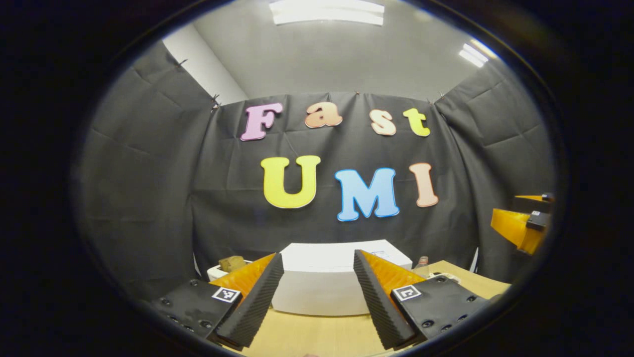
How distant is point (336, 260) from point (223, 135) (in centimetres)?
113.3

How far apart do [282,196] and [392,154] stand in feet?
2.413

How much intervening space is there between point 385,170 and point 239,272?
3.056 ft

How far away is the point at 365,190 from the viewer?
2.808 ft

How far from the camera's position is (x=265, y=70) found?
1835 millimetres

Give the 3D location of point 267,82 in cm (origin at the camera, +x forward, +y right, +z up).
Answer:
(208.9, -82.5, 181.9)

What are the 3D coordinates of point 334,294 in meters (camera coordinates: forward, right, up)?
(0.338, 0.051, -0.375)

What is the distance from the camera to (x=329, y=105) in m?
1.072

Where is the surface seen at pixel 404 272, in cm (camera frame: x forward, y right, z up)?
(8.6, 6.6, -8.0)

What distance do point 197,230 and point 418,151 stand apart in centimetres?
155.9

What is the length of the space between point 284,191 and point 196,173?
2.051 ft

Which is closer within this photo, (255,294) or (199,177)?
(255,294)

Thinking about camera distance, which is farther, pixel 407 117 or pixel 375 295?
pixel 407 117

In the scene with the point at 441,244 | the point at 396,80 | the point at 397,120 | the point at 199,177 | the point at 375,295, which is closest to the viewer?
the point at 375,295

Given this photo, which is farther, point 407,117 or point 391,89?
point 391,89

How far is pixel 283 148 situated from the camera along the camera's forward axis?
97.5 cm

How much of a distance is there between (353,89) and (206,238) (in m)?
2.677

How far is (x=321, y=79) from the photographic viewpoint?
1981 millimetres

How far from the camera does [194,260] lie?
2.223 feet

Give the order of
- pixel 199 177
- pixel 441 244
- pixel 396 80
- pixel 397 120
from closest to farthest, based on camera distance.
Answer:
1. pixel 441 244
2. pixel 199 177
3. pixel 397 120
4. pixel 396 80

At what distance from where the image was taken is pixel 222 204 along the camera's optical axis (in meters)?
0.820

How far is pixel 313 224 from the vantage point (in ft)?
2.687

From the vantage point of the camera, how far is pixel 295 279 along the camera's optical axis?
356 millimetres
